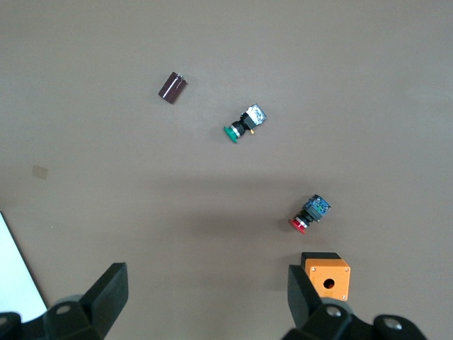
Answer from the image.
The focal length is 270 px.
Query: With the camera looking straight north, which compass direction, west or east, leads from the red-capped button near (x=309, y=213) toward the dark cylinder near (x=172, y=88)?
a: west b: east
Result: a
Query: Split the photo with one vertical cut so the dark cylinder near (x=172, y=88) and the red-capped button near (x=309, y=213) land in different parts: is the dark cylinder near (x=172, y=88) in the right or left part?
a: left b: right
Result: a
